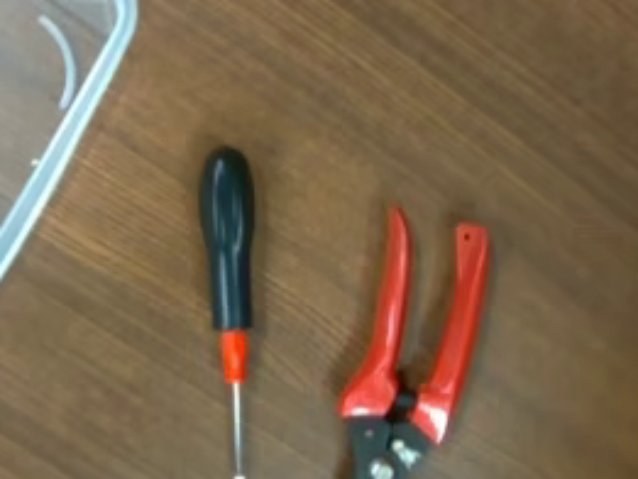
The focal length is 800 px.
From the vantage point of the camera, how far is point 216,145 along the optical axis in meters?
0.340

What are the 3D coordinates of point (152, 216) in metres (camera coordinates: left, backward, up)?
(0.072, -0.338, 0.010)

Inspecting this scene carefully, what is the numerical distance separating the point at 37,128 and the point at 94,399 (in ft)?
0.391

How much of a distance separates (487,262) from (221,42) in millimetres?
148

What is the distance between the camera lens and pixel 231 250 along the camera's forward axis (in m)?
0.327

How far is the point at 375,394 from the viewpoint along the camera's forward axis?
34.5 cm

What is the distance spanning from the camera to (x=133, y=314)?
34.0cm

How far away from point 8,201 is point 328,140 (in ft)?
0.457

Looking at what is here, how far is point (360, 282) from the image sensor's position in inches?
14.03

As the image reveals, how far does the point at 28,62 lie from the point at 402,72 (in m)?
0.159

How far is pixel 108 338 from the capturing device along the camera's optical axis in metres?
0.338

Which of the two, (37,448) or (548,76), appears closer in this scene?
(37,448)

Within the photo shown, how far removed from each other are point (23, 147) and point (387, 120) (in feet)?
0.513

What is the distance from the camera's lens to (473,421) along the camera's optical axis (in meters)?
0.371

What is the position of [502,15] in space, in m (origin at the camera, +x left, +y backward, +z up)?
(-0.079, -0.358, 0.098)

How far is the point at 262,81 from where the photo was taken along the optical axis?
34.2cm

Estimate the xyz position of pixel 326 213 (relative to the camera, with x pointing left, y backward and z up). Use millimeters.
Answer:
(-3, -351, 11)

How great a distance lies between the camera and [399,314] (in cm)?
34.8

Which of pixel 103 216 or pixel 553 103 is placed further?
pixel 553 103

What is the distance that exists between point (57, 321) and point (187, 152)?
0.092m

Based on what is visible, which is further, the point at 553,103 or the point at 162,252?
the point at 553,103
